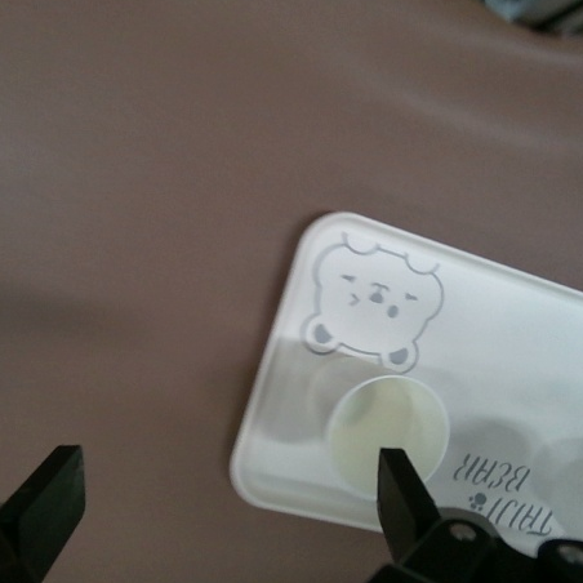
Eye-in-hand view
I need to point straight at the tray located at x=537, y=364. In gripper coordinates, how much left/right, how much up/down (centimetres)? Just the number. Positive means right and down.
[22.8, 2.1]

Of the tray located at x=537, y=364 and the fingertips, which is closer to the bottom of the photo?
the fingertips

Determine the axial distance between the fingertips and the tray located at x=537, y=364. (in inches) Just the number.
9.0

